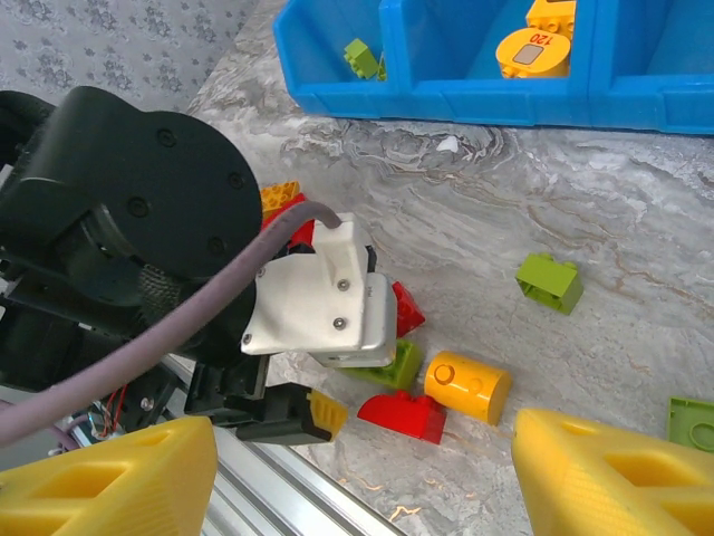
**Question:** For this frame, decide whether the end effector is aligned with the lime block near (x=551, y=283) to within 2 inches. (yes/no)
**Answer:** No

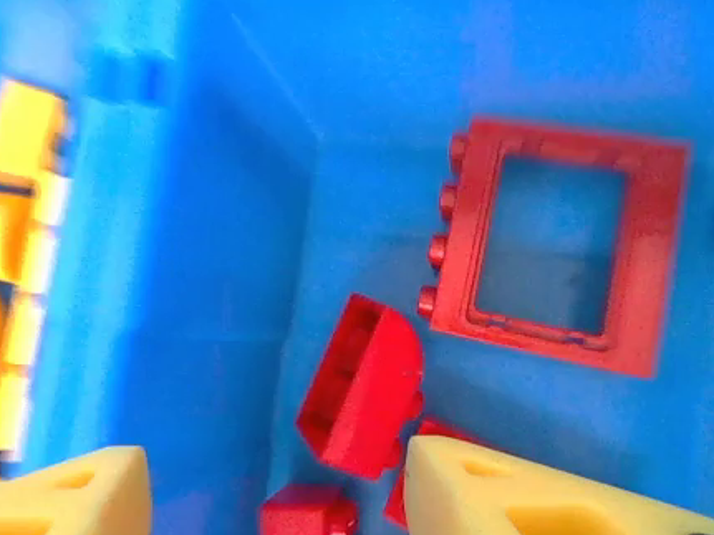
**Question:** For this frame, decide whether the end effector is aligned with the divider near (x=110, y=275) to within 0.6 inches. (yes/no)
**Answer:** No

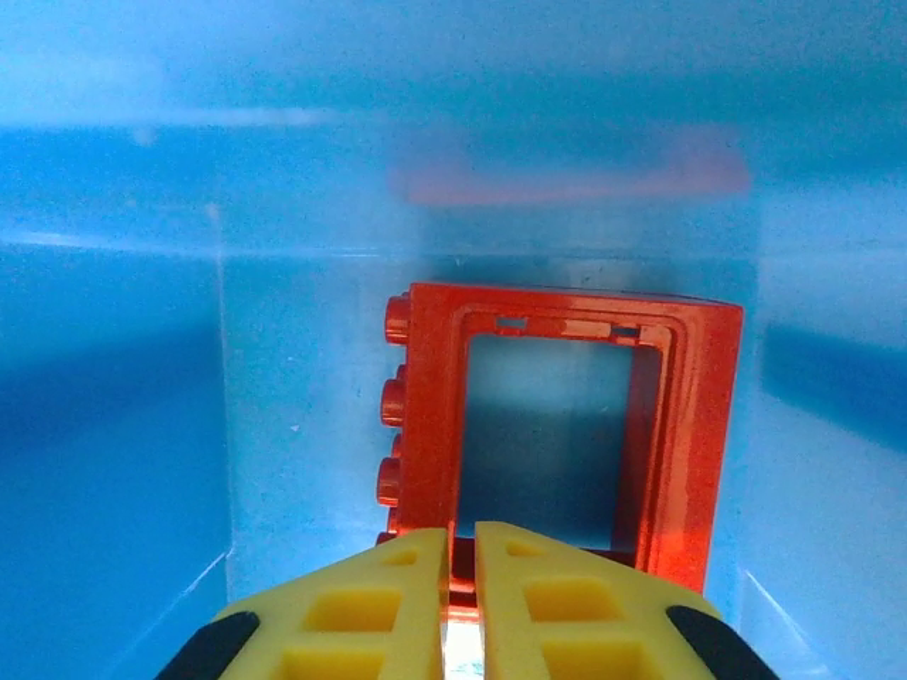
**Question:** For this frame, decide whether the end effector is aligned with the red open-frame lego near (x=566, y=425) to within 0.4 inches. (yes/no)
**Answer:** No

